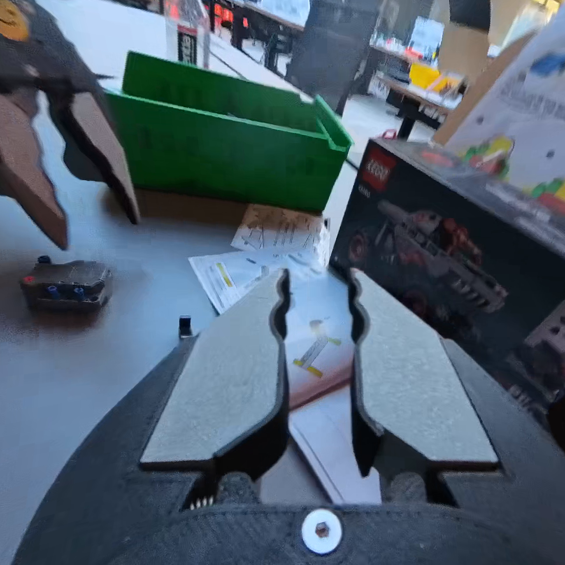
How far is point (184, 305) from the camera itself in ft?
0.966

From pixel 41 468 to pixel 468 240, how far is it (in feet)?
0.979

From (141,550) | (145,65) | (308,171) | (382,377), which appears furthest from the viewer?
(145,65)

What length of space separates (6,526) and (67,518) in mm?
163

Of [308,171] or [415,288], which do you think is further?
[308,171]

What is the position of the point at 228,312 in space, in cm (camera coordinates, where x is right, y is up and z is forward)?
(-1.6, -1.0, 10.8)

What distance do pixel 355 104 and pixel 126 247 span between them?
209.65 inches

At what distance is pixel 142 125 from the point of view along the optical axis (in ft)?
1.234

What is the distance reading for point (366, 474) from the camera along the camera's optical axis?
192mm

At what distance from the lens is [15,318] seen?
0.851 ft

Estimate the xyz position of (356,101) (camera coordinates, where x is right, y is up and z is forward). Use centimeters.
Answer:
(114.5, 270.7, 506.7)

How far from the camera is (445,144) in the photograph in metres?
0.384

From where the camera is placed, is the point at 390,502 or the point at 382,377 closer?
the point at 390,502

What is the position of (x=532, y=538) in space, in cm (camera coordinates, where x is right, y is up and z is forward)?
(4.0, -4.1, 4.6)

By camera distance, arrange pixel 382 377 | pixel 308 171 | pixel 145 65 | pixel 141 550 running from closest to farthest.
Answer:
pixel 141 550 → pixel 382 377 → pixel 308 171 → pixel 145 65

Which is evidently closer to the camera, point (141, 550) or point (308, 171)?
point (141, 550)

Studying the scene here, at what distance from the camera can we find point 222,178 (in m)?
0.429

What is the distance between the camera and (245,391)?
0.078 m

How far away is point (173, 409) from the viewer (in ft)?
0.246

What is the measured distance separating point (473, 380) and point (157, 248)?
0.326m

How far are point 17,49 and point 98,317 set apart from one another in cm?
18.1

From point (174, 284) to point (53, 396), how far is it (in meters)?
0.125

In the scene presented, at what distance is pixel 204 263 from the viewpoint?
343 mm
